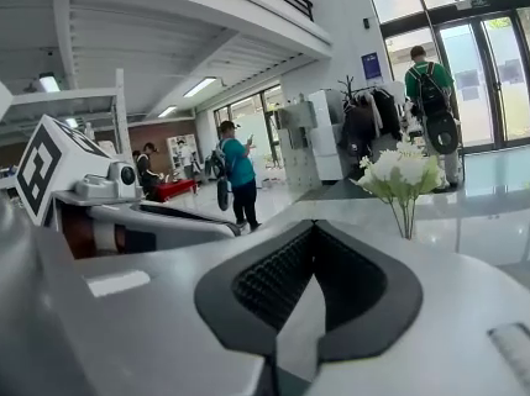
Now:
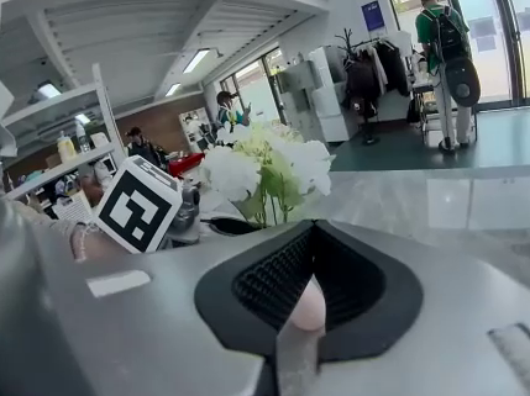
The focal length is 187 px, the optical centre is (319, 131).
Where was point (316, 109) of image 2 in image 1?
[313, 147]
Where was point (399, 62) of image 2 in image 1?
[393, 109]
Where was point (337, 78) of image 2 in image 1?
[335, 120]
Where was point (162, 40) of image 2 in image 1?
[171, 60]
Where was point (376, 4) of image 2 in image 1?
[374, 55]
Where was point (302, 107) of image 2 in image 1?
[298, 145]
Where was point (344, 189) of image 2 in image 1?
[382, 210]
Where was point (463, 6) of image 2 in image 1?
[451, 60]
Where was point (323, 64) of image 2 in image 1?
[322, 106]
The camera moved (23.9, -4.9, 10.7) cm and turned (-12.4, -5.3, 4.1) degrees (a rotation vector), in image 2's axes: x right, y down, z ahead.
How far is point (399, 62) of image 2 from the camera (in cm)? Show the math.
Same point in image 1: (393, 109)
Lens distortion: too large to triangulate
Depth by eye ≈ 252.2 cm
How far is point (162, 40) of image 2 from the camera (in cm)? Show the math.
Same point in image 1: (171, 60)
Lens distortion: too large to triangulate
Depth by eye ≈ 231.7 cm
